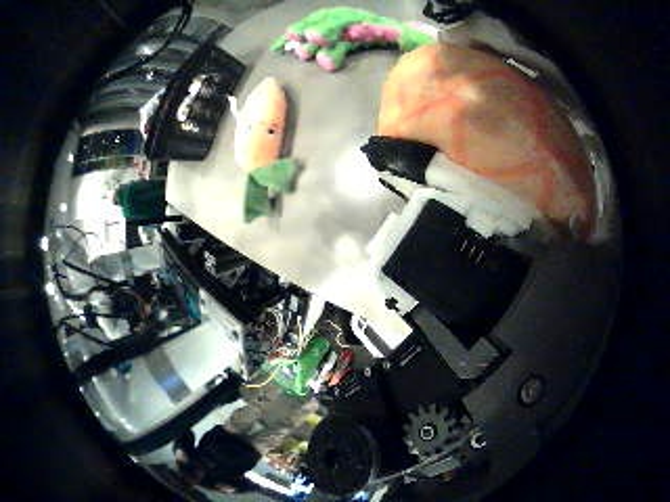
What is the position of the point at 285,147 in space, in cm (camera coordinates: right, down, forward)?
(-6.8, -14.2, 19.7)

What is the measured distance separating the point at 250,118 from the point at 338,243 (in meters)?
0.196

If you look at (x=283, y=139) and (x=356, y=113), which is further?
(x=283, y=139)

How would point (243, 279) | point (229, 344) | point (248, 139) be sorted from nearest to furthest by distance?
point (248, 139), point (229, 344), point (243, 279)

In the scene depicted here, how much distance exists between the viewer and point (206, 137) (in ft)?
0.773

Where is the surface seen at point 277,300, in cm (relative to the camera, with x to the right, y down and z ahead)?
(-23.4, 22.4, 62.1)

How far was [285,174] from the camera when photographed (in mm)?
182

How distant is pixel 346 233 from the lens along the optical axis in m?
0.189

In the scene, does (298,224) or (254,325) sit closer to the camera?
(298,224)

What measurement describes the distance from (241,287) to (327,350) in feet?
2.607

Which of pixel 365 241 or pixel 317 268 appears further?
pixel 317 268

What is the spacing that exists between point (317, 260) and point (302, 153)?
0.146 m

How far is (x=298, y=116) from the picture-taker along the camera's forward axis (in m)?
0.180

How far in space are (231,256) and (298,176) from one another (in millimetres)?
277

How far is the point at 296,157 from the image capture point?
0.194 meters

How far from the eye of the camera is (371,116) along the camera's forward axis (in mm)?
149

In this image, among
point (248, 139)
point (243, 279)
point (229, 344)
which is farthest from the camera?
point (243, 279)

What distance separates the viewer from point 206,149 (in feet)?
0.838

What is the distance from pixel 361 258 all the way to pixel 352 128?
15.9 centimetres

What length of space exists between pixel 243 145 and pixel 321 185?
0.361 feet

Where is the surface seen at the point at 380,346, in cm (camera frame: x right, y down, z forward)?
(25.0, 53.4, 73.8)

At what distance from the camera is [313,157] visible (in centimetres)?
18.6

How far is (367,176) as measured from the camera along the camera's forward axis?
0.167 m
